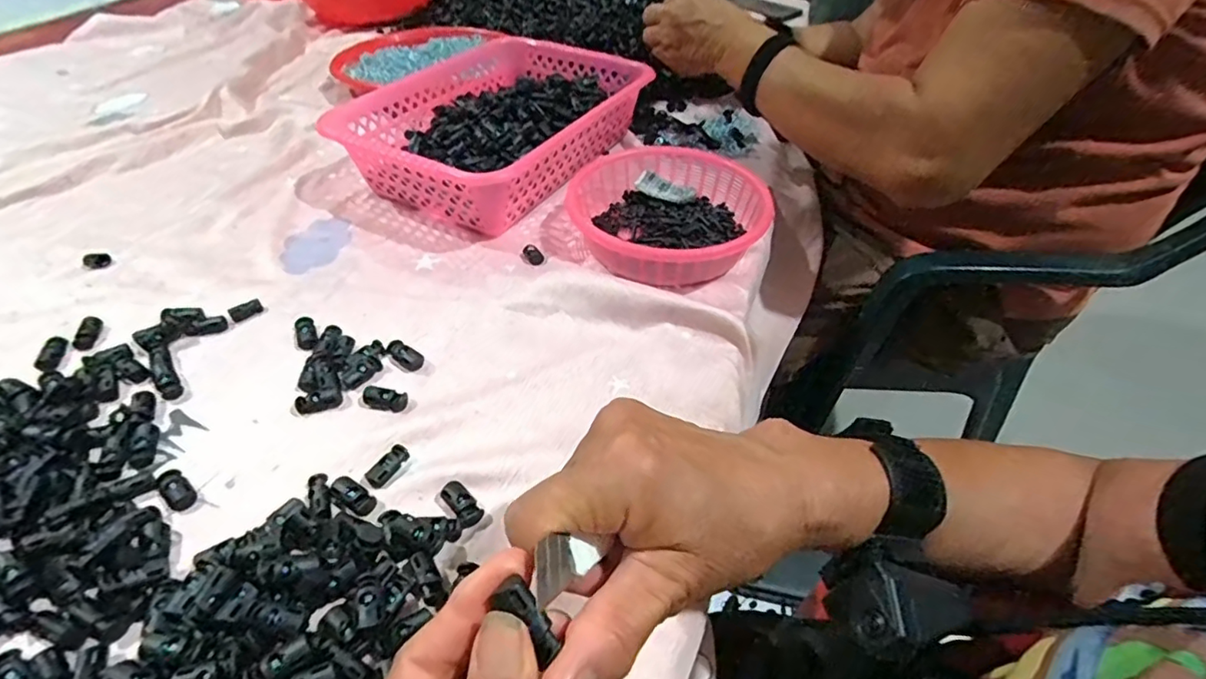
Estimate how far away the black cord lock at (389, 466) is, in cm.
34.2
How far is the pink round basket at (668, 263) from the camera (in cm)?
51.6
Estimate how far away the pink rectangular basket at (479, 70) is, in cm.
60.7
